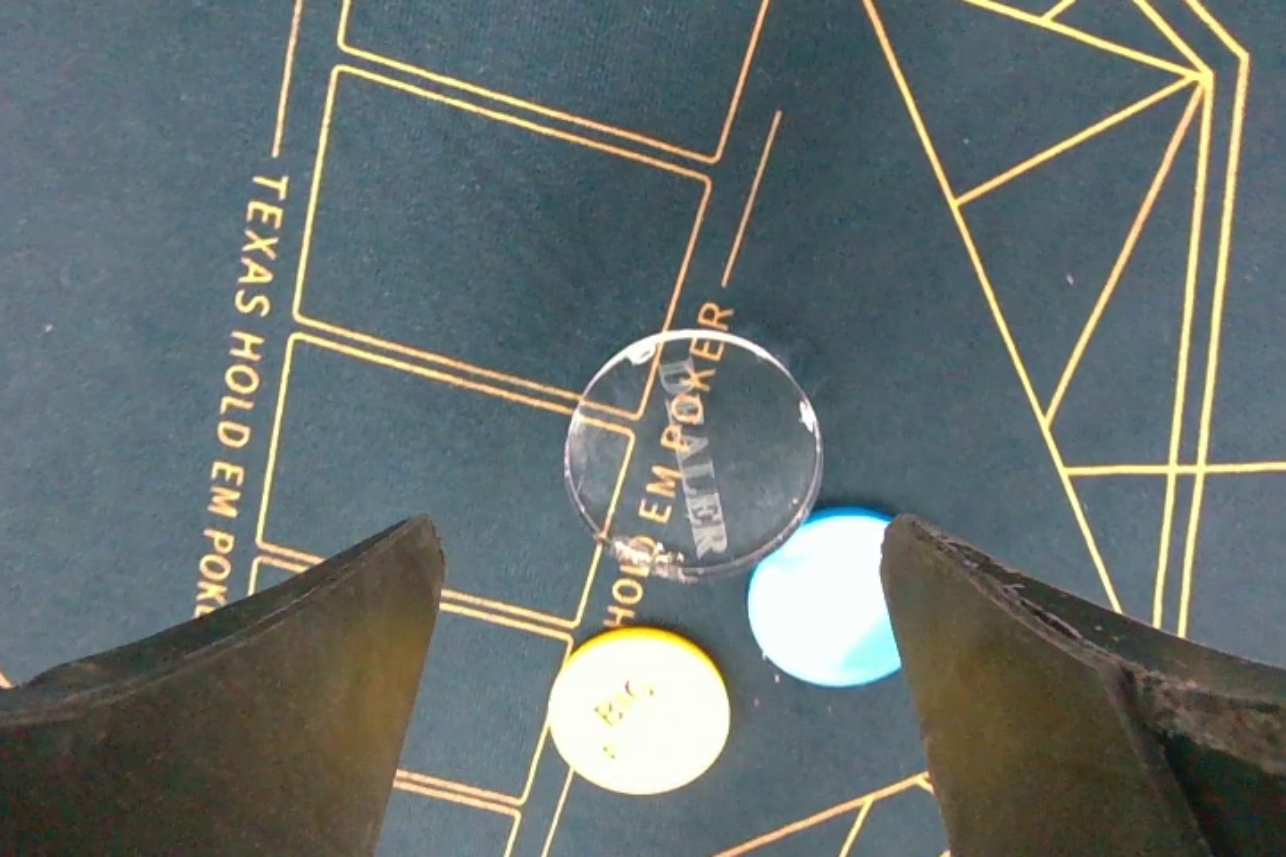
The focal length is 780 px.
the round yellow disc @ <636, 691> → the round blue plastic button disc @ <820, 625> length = 5.3 cm
